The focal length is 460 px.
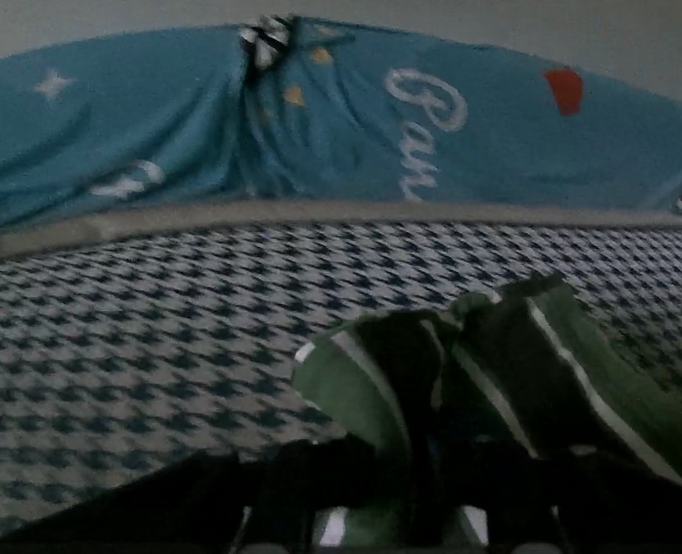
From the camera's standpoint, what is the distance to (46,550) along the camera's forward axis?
54 mm

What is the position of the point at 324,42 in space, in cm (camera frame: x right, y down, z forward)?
(-2.1, -21.6, 38.8)

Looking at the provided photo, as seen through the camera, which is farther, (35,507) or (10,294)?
(10,294)

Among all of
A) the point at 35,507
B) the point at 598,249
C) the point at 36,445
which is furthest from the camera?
the point at 598,249

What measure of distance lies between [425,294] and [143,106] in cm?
29.2

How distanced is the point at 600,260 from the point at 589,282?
51 millimetres

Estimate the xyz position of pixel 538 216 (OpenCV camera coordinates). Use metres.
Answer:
(0.202, -0.066, 0.446)

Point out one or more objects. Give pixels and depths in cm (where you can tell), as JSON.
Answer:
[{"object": "blue printed sheet", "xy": [172, 132], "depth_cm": 37.5}, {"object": "green striped garment", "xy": [489, 354]}, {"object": "checked bed cover", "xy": [111, 354], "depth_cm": 25.4}]

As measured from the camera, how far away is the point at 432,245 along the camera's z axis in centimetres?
37.9

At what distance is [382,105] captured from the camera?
0.408 meters

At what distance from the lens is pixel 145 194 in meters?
0.384

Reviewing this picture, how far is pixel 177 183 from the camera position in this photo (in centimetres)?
38.8

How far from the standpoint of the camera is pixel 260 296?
1.012 ft

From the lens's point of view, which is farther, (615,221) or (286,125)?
(615,221)

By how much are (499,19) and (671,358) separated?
0.419 m

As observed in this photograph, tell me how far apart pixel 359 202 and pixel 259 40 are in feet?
0.589

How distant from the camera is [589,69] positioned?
1.655ft

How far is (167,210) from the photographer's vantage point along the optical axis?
15.18 inches
